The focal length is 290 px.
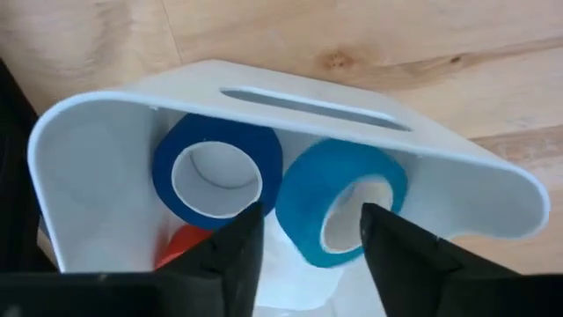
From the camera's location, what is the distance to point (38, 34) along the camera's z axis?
130 millimetres

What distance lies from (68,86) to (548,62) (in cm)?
23.6

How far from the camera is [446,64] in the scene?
0.446ft

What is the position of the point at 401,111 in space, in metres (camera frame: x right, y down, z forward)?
(0.053, -0.023, 0.128)

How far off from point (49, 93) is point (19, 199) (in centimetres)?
5.5

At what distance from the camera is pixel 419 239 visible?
0.074 m

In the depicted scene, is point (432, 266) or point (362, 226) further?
point (362, 226)

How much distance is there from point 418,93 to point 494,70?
3.7 centimetres

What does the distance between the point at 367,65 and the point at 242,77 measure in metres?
0.063

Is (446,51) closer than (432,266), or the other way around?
(432,266)

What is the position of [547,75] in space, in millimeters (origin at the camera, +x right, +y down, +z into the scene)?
(129, -42, 138)

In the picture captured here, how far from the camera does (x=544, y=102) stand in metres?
0.145

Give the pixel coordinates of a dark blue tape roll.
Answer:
(218, 172)

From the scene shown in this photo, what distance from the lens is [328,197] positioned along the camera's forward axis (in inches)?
4.50

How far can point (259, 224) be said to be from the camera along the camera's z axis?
9.0 cm

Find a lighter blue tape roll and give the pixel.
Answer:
(339, 198)

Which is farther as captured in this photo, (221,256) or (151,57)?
(151,57)

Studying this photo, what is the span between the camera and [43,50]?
0.438ft

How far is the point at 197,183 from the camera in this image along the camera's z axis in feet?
0.518
